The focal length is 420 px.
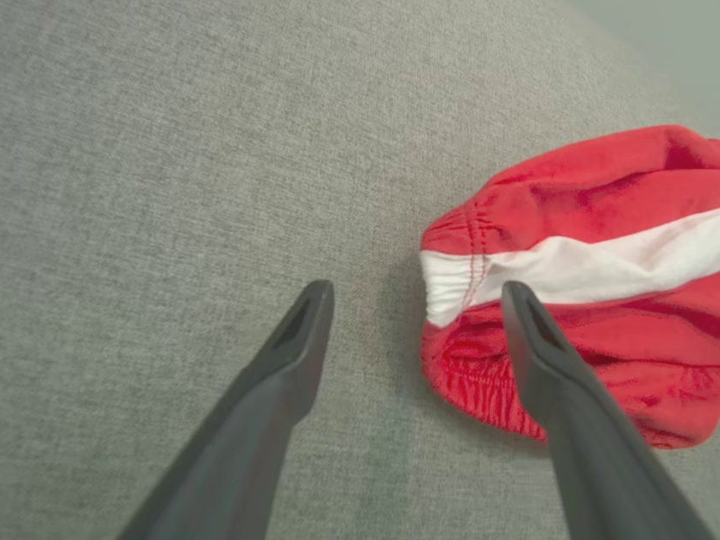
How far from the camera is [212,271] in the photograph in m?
0.125

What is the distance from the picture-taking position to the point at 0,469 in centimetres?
9.6

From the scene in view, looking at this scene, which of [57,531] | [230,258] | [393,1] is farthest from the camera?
[393,1]

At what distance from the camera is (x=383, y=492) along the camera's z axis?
0.407ft

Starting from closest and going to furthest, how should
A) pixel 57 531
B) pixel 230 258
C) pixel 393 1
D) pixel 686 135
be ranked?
pixel 57 531, pixel 230 258, pixel 686 135, pixel 393 1

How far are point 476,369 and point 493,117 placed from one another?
0.420 ft

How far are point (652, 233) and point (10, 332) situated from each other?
0.634 feet

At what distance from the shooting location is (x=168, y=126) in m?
0.135

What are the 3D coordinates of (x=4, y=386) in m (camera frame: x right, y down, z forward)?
(-0.080, 0.027, 0.101)

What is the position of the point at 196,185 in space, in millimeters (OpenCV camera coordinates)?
(-48, -25, 131)

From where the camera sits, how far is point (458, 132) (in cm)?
18.7

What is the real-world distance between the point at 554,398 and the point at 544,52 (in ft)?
0.855

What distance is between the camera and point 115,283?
115mm

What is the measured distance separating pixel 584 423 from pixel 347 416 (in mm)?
74

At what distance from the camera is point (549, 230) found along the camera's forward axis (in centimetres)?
13.5

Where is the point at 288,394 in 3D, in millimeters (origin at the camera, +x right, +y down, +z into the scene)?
(-13, 23, 80)

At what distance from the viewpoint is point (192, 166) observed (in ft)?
0.437

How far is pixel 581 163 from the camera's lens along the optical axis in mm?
135

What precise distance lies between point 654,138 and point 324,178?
0.124m

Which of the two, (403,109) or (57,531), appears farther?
(403,109)

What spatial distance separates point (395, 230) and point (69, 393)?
4.10 inches

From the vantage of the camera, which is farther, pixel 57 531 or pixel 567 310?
pixel 567 310
